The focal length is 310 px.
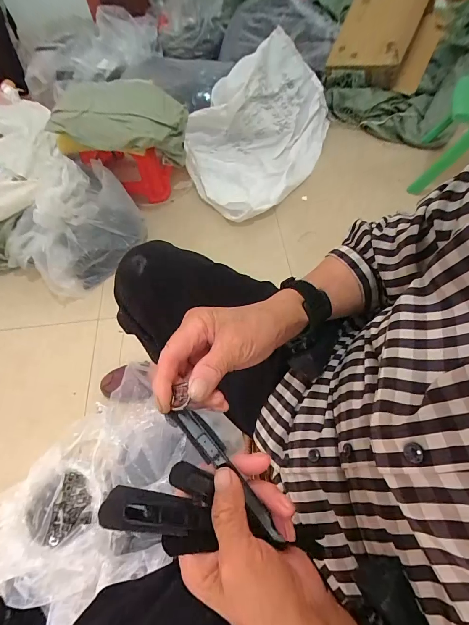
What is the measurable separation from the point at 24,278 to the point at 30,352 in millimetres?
307

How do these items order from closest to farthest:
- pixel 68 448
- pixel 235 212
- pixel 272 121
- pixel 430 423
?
1. pixel 430 423
2. pixel 68 448
3. pixel 235 212
4. pixel 272 121

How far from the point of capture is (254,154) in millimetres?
1314

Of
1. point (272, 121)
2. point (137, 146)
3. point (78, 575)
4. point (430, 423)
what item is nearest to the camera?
point (430, 423)

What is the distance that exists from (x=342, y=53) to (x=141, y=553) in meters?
1.914

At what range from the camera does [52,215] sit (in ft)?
3.183

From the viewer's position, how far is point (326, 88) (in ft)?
4.329

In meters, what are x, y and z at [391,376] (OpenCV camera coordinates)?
(0.115, 0.047, 0.229)

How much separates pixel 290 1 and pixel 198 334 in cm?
153.6

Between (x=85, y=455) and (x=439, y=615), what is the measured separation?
762 mm

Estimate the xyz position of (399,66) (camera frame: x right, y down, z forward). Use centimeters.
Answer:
(70.0, -104.3, 132.5)

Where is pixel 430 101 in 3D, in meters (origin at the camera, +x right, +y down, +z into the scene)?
(0.850, -0.914, 1.354)

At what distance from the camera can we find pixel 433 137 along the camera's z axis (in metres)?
1.276

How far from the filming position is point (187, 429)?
227 mm

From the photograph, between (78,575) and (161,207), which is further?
(161,207)

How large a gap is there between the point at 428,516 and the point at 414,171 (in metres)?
1.384

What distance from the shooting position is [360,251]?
0.357 m

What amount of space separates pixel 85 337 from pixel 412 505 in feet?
3.015

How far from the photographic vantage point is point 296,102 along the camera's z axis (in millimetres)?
1304

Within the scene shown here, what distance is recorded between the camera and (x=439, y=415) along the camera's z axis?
19.2cm

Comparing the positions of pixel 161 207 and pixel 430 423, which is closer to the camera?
pixel 430 423

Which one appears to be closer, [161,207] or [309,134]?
[161,207]

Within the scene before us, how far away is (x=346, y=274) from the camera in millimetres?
348
